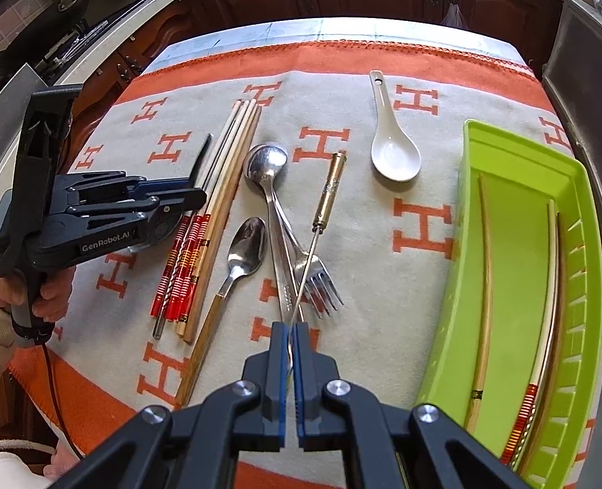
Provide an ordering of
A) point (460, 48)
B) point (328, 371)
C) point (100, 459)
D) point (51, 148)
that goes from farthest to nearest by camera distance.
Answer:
point (460, 48), point (51, 148), point (328, 371), point (100, 459)

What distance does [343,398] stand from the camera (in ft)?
0.240

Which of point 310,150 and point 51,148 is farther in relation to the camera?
point 310,150

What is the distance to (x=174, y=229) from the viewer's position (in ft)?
0.773

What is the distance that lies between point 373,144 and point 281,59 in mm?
205

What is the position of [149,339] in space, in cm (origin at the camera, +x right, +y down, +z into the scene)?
(-12.0, 7.5, 19.8)

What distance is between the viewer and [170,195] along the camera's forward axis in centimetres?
20.7

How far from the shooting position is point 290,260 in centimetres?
20.2

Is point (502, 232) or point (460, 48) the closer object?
point (502, 232)

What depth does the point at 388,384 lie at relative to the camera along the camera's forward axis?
0.519 ft

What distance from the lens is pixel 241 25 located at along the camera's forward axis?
0.716 meters

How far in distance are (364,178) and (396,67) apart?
17.8cm

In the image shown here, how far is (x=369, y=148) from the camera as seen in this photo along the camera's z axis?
23.6 centimetres

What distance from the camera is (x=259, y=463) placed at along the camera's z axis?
0.484 feet

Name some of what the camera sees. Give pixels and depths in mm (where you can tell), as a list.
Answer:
- large steel spoon [266,162]: 236 mm
- fork [317,281]: 194 mm
- green slotted tray [580,260]
- orange-and-cream blanket [429,231]: 195 mm
- white ceramic spoon [396,155]: 226 mm
- wooden-handled spoon [247,245]: 208 mm

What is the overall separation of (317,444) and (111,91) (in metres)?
0.682

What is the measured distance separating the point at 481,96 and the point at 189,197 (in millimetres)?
316

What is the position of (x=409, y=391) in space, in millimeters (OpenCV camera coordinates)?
(68, 90, 154)
